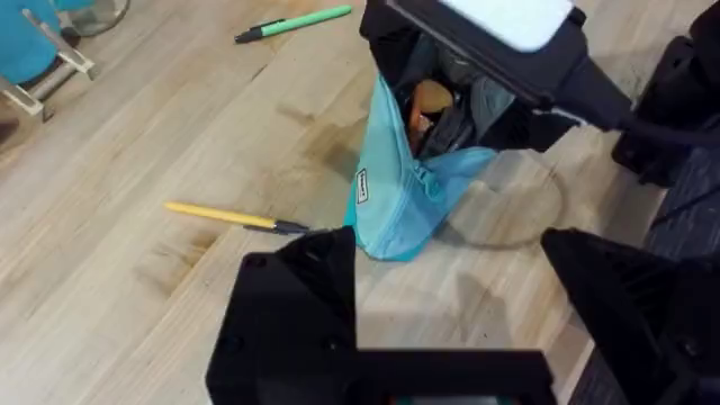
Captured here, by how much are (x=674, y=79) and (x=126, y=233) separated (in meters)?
0.592

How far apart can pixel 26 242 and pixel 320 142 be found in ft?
1.004

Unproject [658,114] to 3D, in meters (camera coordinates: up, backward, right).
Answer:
(0.102, -0.453, 0.335)

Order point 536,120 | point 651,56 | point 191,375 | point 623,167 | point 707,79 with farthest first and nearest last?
point 651,56, point 623,167, point 707,79, point 191,375, point 536,120

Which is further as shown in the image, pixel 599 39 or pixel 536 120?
pixel 599 39

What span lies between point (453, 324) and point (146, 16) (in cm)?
49.4

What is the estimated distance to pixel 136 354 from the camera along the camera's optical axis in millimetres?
372

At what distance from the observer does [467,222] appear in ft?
1.386

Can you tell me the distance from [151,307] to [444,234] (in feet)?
0.961

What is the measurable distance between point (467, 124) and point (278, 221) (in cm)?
21.7

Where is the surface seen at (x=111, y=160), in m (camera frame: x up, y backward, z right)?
(0.049, -0.431, -0.258)

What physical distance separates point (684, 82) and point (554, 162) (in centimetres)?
14.9

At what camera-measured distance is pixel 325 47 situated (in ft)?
1.590

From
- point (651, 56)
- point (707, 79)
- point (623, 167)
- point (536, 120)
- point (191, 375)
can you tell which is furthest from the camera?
point (651, 56)

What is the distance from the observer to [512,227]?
42.3 cm

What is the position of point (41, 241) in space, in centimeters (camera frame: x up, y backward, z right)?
(-3.4, -40.2, -31.0)

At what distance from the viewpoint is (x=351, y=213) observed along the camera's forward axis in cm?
40.2

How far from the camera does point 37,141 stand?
0.435 m

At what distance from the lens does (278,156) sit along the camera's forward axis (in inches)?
17.27

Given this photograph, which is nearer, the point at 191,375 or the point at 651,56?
the point at 191,375

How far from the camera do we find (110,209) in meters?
0.414

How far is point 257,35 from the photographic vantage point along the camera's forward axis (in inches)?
18.88
